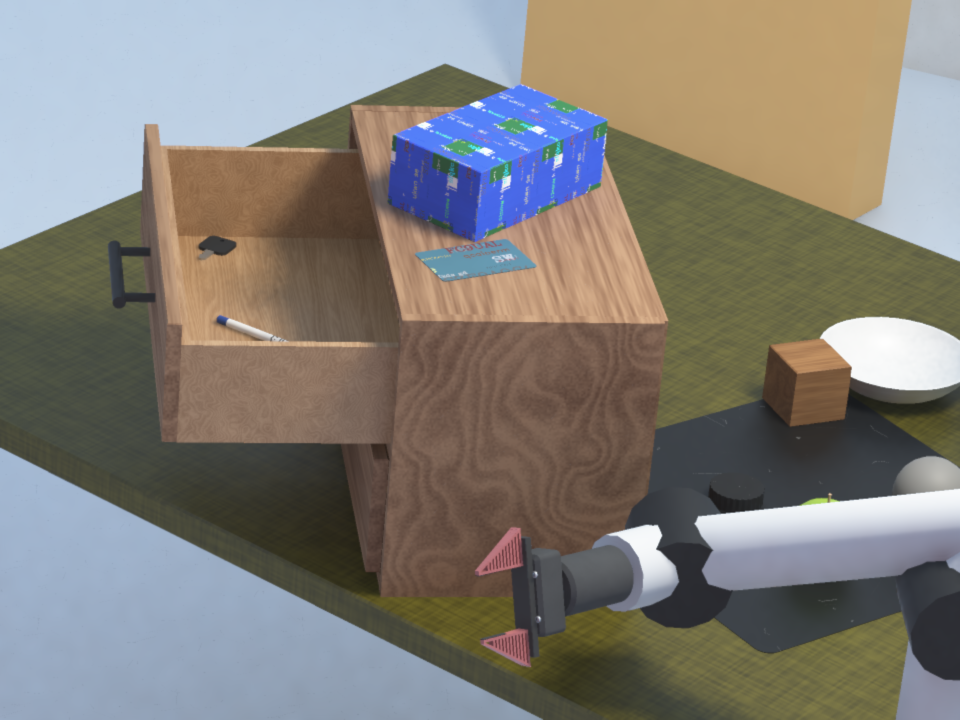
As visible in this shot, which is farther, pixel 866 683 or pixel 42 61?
pixel 42 61

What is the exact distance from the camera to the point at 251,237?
3.097 metres

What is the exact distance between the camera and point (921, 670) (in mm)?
2569

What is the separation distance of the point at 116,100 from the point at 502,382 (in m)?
2.596

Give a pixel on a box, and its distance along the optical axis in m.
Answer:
(496,162), 2.842 m

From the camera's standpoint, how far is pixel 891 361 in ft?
10.729

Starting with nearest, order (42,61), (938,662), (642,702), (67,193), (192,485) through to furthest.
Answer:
(938,662) → (642,702) → (192,485) → (67,193) → (42,61)

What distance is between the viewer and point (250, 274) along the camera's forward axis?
9.945 ft

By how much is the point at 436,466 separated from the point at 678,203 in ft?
2.777

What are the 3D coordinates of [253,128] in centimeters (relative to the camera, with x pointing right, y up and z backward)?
(-33.9, 34.7, -520.4)

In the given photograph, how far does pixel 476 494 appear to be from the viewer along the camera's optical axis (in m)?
2.801

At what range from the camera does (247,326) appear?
2929 mm

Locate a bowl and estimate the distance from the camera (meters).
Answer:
(897, 358), 3.272 meters

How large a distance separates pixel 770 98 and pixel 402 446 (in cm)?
240.4

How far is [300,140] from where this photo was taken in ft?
11.875

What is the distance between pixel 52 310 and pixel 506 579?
0.617 meters

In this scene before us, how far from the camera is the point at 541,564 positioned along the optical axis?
2.577m

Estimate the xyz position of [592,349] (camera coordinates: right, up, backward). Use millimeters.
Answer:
(89, 8, -2751)

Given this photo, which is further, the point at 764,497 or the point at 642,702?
the point at 764,497
